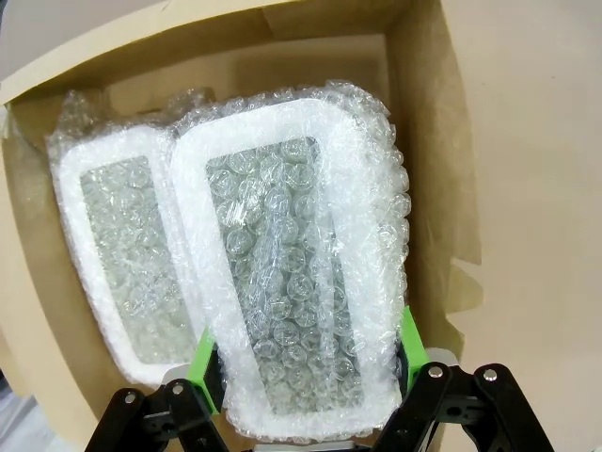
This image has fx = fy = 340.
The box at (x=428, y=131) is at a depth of 13 cm.
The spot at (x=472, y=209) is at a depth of 11 cm.
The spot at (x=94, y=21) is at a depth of 16 cm.
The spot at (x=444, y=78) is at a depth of 11 cm.
